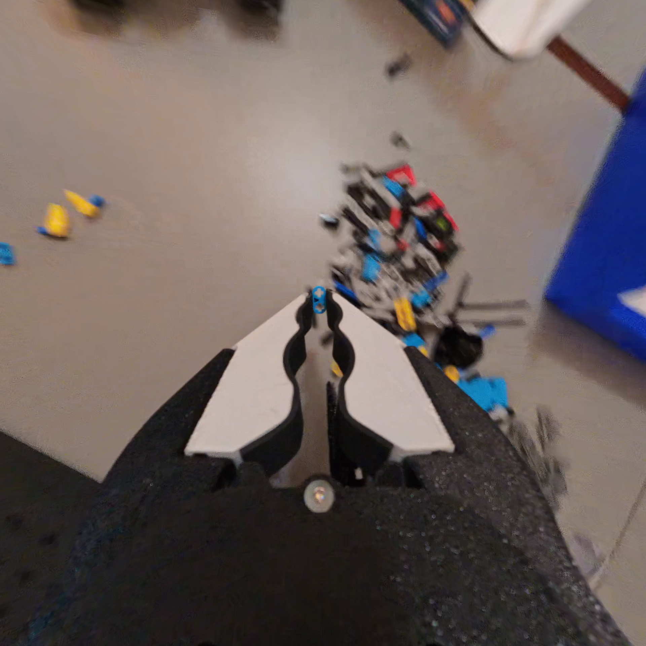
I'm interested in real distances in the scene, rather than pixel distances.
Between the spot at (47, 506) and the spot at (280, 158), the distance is 279 mm.
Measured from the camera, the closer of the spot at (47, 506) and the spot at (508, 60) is the spot at (47, 506).
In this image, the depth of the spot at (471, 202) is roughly 232 mm.
